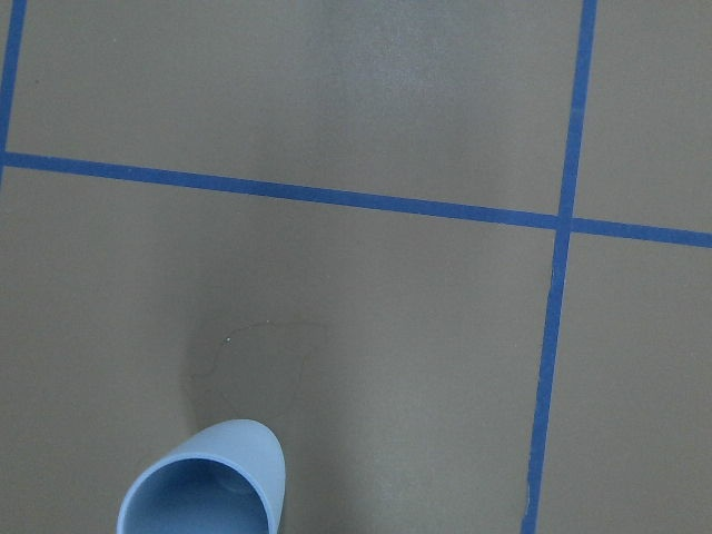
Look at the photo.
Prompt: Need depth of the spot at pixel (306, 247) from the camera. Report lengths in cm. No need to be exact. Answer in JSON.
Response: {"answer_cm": 37}

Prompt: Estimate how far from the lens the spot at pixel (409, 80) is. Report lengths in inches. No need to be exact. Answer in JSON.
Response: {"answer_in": 14}

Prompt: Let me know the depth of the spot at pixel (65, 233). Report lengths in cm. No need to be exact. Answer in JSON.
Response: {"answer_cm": 36}

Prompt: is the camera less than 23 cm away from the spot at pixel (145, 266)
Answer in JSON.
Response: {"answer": false}

